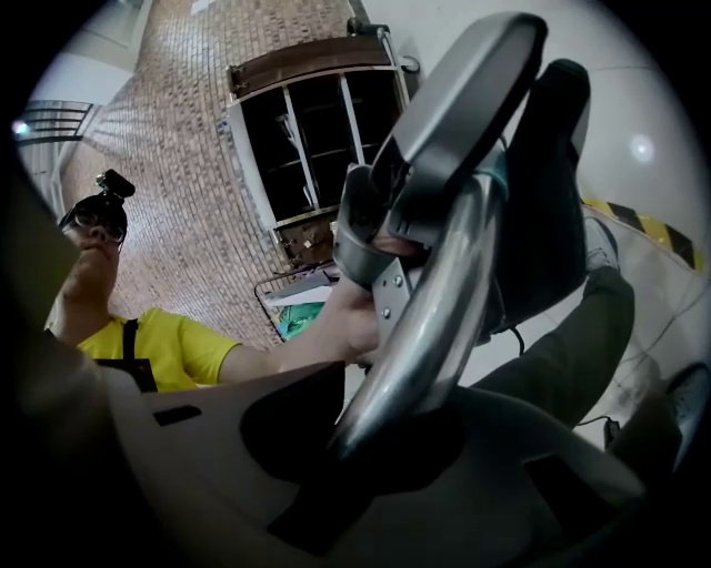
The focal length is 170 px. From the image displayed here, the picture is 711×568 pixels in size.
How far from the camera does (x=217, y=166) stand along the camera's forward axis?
0.917m

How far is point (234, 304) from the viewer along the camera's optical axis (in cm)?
148.0

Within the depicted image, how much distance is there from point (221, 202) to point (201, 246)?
18.13 inches

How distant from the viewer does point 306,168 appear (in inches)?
28.72

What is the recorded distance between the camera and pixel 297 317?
131.3 centimetres

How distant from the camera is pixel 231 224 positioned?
3.765 ft

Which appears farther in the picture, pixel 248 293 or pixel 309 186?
pixel 248 293

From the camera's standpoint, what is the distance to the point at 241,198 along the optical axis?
3.525 feet

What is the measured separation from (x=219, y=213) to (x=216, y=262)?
447 mm

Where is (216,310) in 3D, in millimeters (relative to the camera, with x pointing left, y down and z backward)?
(1510, 309, -1474)

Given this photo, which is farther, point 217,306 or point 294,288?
point 217,306

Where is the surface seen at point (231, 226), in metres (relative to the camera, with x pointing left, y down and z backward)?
(1.031, -0.448, -1.156)

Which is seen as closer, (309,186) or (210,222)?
(309,186)

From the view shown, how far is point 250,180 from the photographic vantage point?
2.238ft

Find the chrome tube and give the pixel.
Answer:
(428, 332)

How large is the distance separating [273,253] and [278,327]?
65.8cm

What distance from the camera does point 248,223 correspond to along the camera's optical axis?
1174mm

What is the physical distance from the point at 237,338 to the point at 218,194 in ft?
5.122
